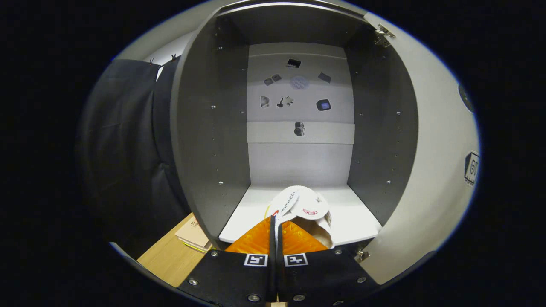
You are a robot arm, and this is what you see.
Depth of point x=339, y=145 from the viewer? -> 409 mm
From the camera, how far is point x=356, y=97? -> 339 mm
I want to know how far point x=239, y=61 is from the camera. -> 296 mm
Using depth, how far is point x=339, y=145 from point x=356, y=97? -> 186 mm
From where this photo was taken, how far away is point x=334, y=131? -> 399 mm
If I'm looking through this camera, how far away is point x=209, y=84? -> 190 mm
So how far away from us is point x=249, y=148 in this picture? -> 438 mm
